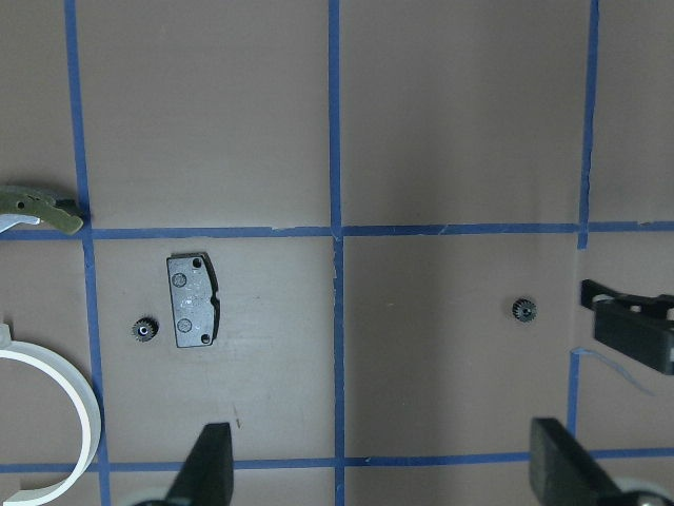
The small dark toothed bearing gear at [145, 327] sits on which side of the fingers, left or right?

left

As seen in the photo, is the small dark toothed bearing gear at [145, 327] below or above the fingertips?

above

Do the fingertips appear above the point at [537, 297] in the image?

no

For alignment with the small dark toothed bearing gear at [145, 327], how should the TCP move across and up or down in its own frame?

left: 8.0 inches, then down: 1.9 inches

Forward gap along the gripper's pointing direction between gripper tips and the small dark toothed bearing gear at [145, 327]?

12.1 inches

